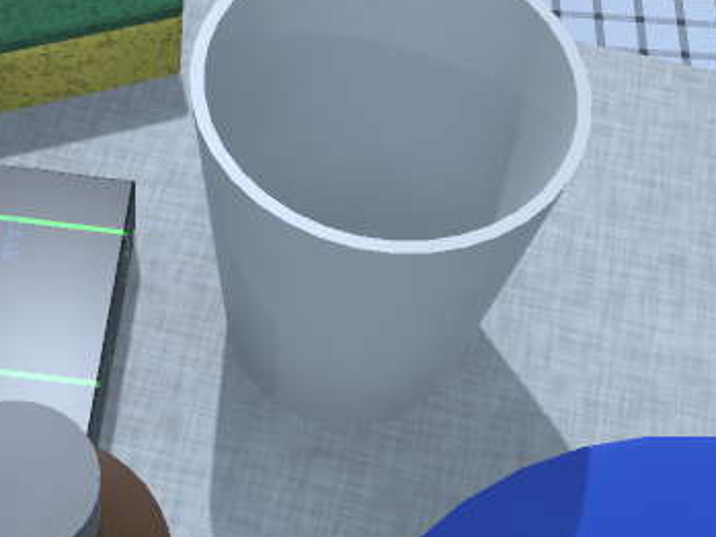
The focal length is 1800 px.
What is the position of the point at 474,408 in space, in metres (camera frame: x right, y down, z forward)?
(0.030, 0.036, 0.461)

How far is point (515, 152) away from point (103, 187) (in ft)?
0.345

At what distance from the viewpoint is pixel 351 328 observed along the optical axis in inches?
15.72

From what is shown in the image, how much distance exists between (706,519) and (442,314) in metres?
0.090

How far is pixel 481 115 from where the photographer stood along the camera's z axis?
43.4cm

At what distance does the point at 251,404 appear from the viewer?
454 mm

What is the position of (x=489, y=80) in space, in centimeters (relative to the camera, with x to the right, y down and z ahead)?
(3.1, -4.4, 42.6)

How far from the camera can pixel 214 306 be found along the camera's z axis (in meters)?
0.469

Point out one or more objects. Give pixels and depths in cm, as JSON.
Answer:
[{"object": "cup", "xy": [380, 146], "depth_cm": 45.8}]

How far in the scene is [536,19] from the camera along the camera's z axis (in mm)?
403

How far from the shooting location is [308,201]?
1.546 feet

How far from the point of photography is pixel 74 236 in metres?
0.443

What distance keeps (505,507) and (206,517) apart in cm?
7.2

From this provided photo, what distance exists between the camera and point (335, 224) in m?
0.481
